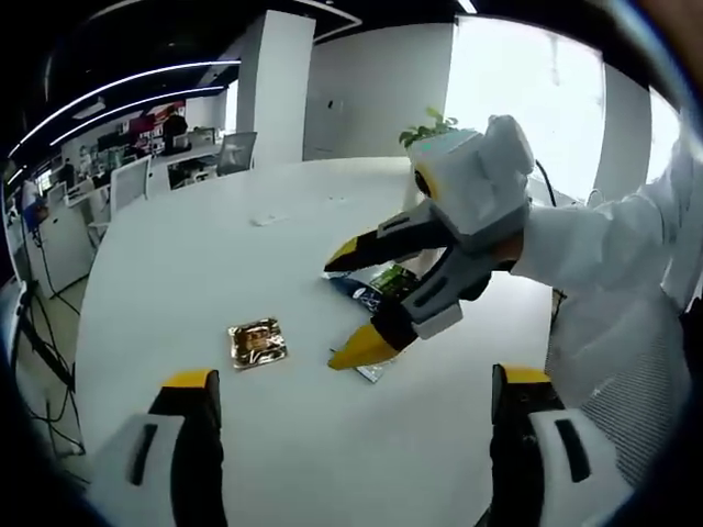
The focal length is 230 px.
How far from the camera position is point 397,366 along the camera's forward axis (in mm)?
231

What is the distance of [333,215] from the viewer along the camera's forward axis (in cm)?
54.1

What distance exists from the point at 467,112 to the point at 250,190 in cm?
238.3

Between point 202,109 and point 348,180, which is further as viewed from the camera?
point 202,109

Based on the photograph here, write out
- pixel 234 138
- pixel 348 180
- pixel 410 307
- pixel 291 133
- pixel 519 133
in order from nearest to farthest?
pixel 519 133
pixel 410 307
pixel 348 180
pixel 234 138
pixel 291 133

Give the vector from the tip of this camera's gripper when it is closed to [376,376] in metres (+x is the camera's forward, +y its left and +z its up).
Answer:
(0.095, -0.023, -0.065)

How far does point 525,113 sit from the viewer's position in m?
1.472

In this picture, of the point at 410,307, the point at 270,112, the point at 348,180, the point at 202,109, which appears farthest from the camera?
the point at 202,109

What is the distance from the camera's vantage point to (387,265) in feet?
1.258

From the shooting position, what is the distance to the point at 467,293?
14.3 cm

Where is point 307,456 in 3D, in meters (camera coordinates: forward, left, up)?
(0.143, 0.042, -0.163)

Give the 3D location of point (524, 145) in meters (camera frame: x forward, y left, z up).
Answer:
(0.093, -0.095, 0.067)

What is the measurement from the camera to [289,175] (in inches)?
33.80

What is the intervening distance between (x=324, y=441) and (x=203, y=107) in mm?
6111

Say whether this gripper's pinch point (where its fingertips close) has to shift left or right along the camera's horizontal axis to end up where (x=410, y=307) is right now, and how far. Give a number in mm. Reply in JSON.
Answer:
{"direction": "right", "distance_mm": 37}

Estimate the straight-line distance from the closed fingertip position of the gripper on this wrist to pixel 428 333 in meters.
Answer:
0.051

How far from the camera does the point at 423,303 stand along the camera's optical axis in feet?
0.471

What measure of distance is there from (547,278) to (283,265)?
349mm

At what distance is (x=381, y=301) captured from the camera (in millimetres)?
309

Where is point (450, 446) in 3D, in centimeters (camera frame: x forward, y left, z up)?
(15.3, -8.8, -17.0)

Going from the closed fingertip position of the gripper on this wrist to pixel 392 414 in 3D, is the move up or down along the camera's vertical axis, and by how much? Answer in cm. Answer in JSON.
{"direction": "down", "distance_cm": 9.2}

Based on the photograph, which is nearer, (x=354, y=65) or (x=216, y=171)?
(x=216, y=171)

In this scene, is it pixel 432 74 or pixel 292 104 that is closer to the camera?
pixel 432 74

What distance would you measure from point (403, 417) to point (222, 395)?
17.8cm

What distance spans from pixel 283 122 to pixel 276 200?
8.226 feet

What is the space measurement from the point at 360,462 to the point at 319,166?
43.31 inches

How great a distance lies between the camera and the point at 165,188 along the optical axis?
1.474 m
